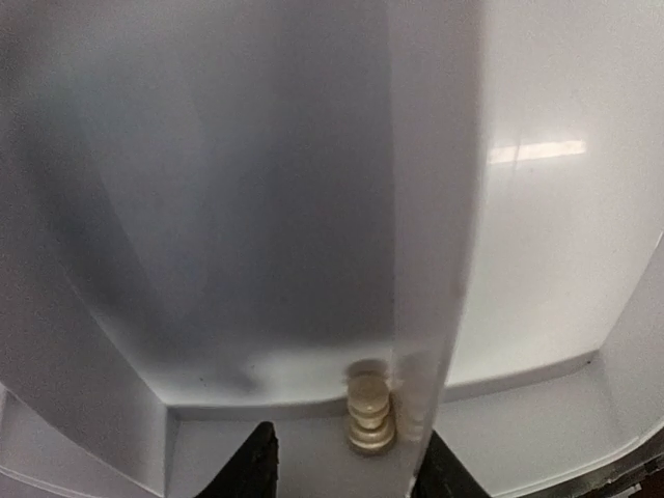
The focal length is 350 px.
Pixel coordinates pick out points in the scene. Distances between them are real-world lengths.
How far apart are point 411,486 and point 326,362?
44 mm

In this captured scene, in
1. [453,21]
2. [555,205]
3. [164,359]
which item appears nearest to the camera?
[453,21]

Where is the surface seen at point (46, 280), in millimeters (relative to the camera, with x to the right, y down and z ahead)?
(-70, 5, 62)

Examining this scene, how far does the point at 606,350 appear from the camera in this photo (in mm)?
98

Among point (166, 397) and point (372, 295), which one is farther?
point (166, 397)

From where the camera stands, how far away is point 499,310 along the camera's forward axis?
0.08 m

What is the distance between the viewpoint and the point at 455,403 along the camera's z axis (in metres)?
0.10

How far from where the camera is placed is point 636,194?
0.06 metres

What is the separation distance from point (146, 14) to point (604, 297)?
0.13m

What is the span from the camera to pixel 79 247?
0.06m

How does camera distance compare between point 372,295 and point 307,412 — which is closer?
point 372,295

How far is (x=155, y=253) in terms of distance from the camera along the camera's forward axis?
65 millimetres

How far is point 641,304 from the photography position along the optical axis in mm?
85

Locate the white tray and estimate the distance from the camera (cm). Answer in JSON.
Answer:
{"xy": [540, 270], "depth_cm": 7.3}

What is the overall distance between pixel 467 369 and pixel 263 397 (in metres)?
0.06

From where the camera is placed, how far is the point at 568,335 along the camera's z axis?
3.61 inches

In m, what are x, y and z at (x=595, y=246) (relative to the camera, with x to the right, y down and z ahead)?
(0.062, -0.003, 0.070)

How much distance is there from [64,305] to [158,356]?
0.03 m
